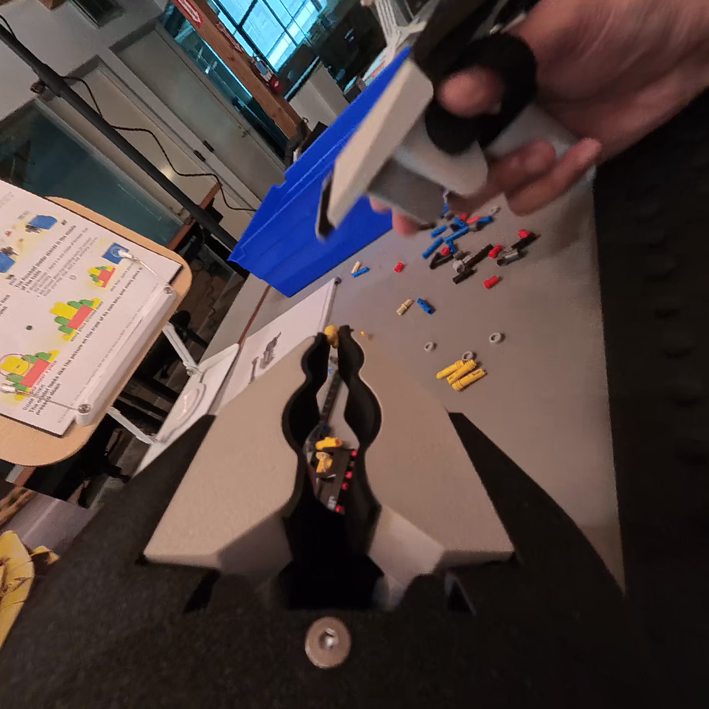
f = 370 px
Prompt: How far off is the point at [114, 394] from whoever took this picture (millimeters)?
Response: 446 millimeters.

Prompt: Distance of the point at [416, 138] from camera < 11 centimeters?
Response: No.

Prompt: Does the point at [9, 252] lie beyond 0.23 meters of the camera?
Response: Yes.

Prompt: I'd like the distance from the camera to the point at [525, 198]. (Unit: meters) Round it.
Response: 0.22 meters.

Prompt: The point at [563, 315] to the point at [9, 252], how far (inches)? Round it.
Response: 24 inches.

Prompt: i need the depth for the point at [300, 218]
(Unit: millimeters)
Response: 464 millimeters.

